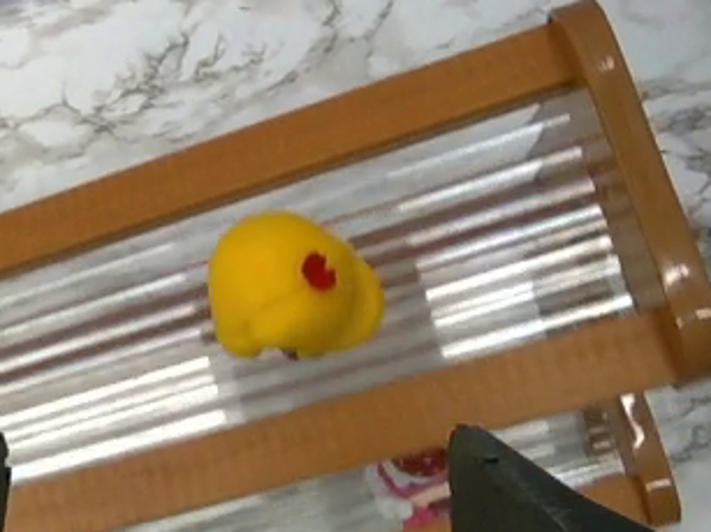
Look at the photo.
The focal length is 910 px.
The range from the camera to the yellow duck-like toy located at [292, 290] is 20.4 centimetres.
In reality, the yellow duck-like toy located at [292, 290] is 3.2 centimetres wide.
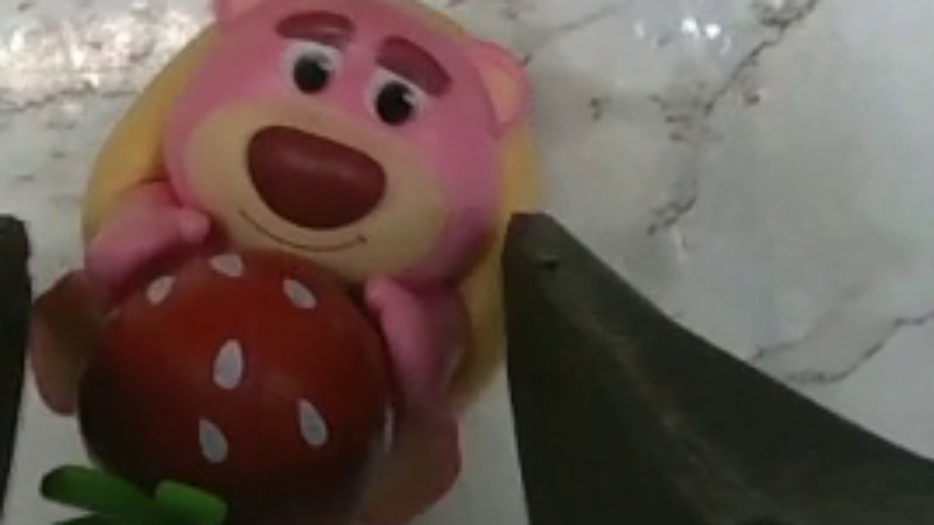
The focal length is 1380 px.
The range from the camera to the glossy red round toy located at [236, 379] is 12.9 centimetres.
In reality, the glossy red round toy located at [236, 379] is 3.0 centimetres wide.
